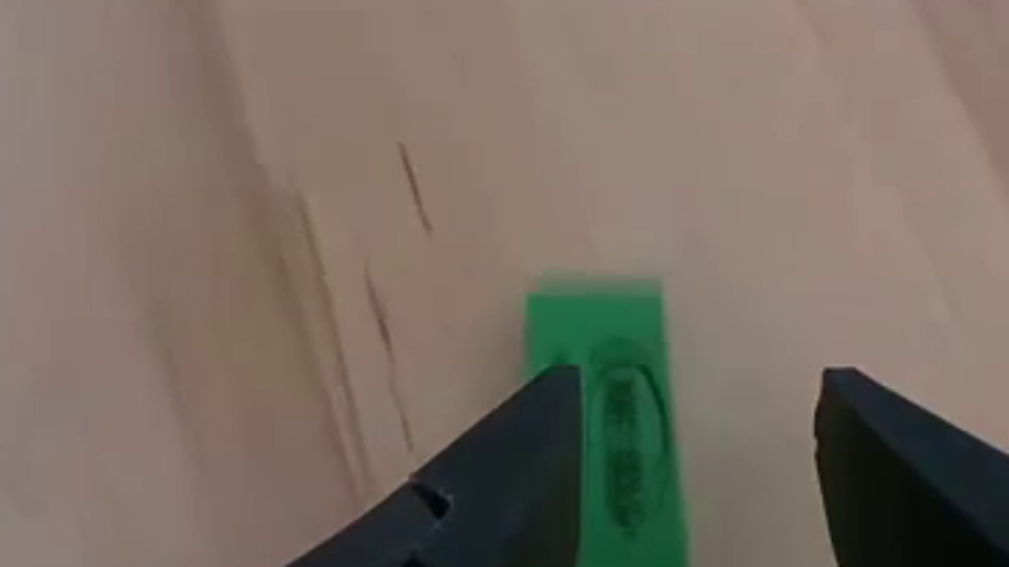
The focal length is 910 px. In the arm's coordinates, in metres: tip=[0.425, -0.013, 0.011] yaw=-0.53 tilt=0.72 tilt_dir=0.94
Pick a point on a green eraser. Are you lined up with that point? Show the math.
Green eraser: at (618, 457)
Where the gripper would land if lowered straight down: (689, 421)
Offset right in the image ≈ -0.009 m
Offset up in the image ≈ -0.006 m
Image right, in the arm's axes = (cos(yaw), sin(yaw)) = (cos(-0.53), sin(-0.53)) = (0.863, -0.506)
Image up, in the arm's axes = (-sin(yaw), cos(yaw)) = (0.506, 0.863)
Move = offset right × image right + offset up × image up = -0.009 × (0.863, -0.506) + (-0.006) × (0.506, 0.863) = (-0.011, -0.001) m
Goal = tip + move = (0.425, -0.013) + (-0.011, -0.001) = (0.414, -0.014) m
Distance to move = √((-0.011)² + (-0.001)²) = 0.011 m
Lined up (within 0.02 m)? 0.011 < 0.02, so yes
